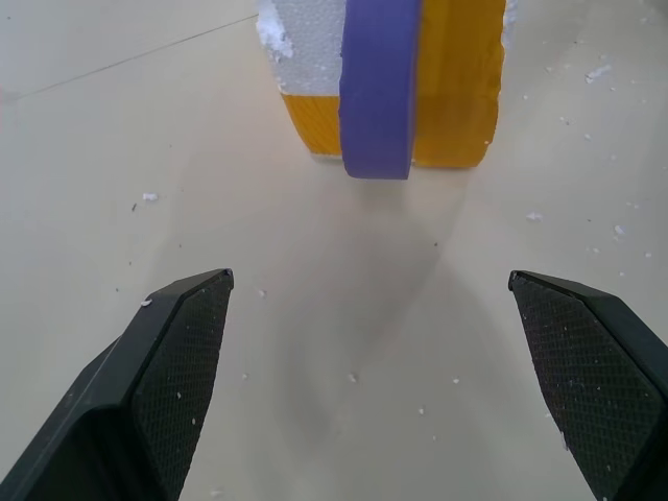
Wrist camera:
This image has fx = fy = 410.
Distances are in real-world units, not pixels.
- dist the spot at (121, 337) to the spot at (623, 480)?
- It comes to 84 mm.
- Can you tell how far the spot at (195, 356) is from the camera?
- Somewhere near 78 mm.
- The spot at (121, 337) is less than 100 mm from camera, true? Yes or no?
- Yes
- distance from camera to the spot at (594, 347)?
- 72 mm from the camera.
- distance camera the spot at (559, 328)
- I'd say 83 mm.
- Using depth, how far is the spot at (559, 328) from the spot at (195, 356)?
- It's about 72 mm.
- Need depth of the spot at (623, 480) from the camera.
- The depth is 64 mm.
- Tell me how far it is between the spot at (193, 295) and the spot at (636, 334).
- The distance is about 79 mm.
